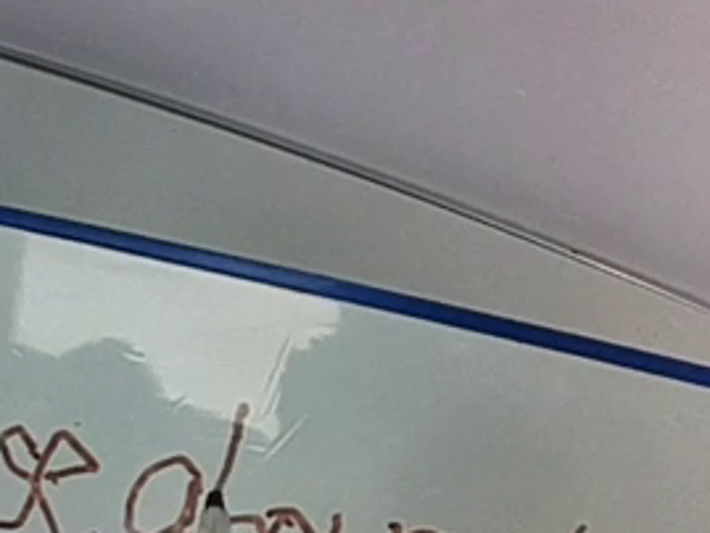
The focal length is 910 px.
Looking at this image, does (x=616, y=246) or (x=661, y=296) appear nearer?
(x=661, y=296)

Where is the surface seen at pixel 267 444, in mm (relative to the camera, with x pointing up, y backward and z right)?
(-52, -261, -25)

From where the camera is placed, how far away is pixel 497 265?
0.62 metres

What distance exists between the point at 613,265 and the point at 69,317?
1.567ft

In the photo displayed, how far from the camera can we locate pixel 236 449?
0.26m

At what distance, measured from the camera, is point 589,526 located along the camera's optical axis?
259mm

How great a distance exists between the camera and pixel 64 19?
0.79 meters

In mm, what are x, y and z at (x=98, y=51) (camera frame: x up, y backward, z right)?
(197, -788, -228)

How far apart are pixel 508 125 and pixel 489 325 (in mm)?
431

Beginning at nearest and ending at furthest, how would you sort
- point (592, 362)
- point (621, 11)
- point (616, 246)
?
point (592, 362), point (621, 11), point (616, 246)

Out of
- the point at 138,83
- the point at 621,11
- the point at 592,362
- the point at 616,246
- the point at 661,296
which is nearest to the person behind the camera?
the point at 592,362

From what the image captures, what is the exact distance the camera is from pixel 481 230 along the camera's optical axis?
0.65 meters

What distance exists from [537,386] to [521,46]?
0.42 m

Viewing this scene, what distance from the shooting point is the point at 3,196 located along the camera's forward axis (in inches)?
23.30

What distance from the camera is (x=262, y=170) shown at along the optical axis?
2.183 feet

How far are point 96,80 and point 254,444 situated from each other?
0.60 meters

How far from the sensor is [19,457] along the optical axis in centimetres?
26.2

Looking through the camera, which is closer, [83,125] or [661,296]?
[661,296]

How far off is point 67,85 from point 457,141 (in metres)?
0.32

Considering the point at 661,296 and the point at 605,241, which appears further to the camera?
the point at 605,241

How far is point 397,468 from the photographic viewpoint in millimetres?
260

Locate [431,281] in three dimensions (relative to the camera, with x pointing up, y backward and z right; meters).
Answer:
(-0.009, -0.592, 0.050)
